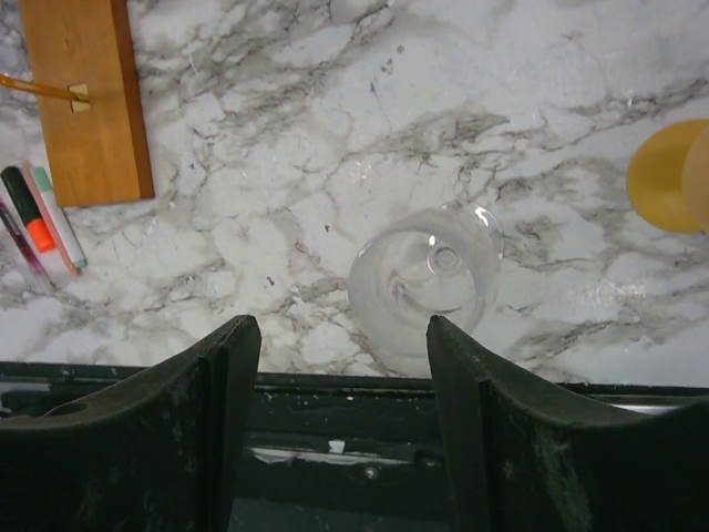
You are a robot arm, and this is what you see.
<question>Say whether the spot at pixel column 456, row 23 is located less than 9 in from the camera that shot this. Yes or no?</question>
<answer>No</answer>
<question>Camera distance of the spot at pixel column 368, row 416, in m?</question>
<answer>0.405 m</answer>
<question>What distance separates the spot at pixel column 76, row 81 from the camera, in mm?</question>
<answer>427 mm</answer>
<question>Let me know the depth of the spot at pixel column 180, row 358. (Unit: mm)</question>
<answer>104 mm</answer>
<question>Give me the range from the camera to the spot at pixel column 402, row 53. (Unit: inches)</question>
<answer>13.4 in</answer>
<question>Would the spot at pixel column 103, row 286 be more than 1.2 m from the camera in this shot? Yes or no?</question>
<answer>No</answer>
